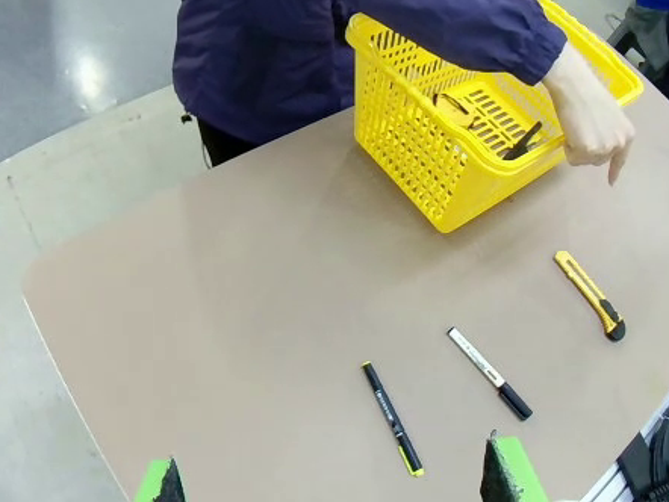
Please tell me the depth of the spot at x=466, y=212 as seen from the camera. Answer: Approximately 64.9 centimetres.
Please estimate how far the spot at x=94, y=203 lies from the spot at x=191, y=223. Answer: Approximately 118.2 centimetres.
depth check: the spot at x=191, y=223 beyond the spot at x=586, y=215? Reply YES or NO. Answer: NO.
